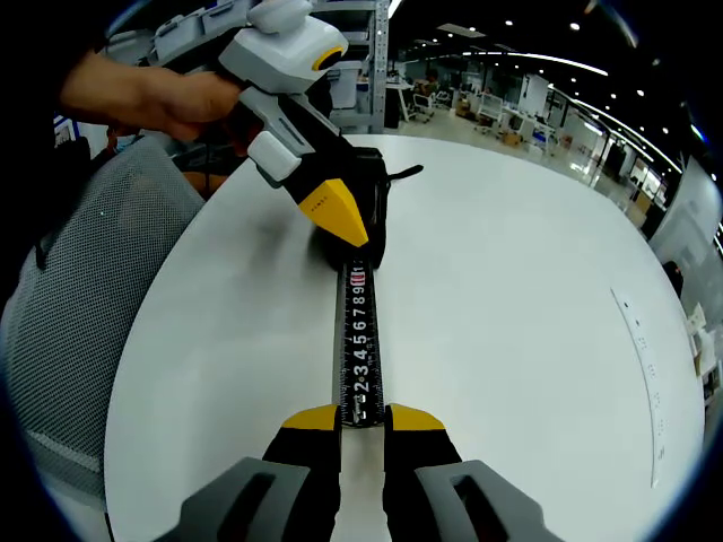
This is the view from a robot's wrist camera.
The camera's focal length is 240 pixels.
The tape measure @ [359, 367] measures 2.1 cm across.
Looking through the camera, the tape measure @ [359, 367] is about 12.3 cm away.
